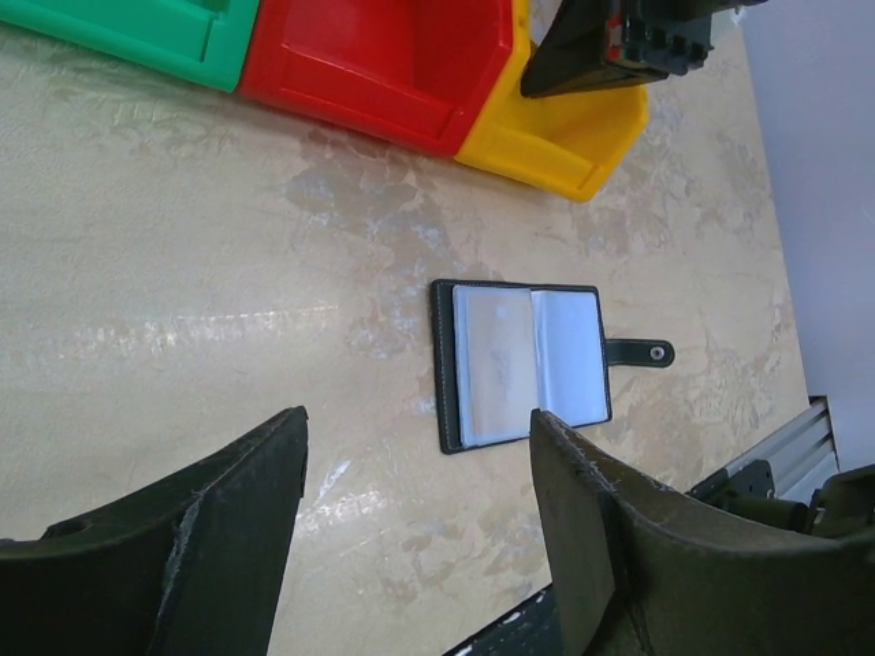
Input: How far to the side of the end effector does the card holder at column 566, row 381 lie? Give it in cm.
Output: Right: 9.3 cm.
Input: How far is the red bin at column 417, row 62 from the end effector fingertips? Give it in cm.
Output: ~25.7 cm.
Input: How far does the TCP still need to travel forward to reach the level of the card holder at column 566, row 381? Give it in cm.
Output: ~14.2 cm.
